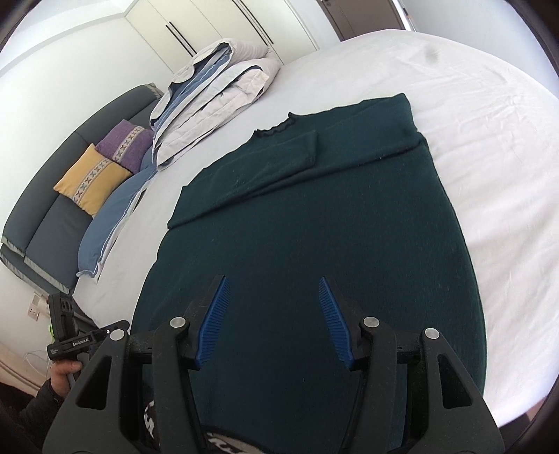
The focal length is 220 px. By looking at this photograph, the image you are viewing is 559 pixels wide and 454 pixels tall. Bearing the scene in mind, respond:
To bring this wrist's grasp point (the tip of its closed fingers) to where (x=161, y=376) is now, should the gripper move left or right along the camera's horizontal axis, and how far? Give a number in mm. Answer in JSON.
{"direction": "left", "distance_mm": 35}

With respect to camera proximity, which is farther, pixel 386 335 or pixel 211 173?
pixel 211 173

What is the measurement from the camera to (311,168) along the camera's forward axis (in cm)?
28.5

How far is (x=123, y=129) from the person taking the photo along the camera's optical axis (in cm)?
118.7

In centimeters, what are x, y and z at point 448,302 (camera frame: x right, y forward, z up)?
(12.4, 10.9, -5.5)

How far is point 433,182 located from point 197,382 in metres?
0.32

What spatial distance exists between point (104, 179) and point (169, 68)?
191.2 centimetres

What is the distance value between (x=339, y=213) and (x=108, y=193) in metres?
1.34

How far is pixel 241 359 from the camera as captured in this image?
170 mm

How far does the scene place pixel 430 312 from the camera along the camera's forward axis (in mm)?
114

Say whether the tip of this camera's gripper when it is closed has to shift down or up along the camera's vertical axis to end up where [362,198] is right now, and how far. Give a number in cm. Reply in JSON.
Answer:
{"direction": "up", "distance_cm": 6.4}

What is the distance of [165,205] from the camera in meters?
0.58

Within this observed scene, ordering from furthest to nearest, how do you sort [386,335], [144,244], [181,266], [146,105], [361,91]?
[146,105] → [144,244] → [361,91] → [181,266] → [386,335]

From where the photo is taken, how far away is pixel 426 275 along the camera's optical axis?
0.431 ft

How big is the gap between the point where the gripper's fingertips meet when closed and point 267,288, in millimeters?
82

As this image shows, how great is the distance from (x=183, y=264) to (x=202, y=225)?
0.249ft

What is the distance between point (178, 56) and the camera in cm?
180.1

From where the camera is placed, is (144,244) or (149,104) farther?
(149,104)

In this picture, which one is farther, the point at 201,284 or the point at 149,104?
the point at 149,104

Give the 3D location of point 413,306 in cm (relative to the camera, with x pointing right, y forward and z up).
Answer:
(10.1, 12.5, -5.9)

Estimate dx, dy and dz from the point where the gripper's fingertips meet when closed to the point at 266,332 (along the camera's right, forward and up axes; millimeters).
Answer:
(-8, 47, -60)

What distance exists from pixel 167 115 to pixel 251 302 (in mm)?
1009

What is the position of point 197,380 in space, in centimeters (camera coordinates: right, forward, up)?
(-8.1, 17.6, -16.5)

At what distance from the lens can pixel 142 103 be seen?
1.47 metres

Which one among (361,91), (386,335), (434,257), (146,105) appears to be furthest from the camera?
(146,105)

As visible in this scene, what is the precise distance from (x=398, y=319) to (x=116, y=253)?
2.751ft

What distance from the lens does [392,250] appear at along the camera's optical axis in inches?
6.32
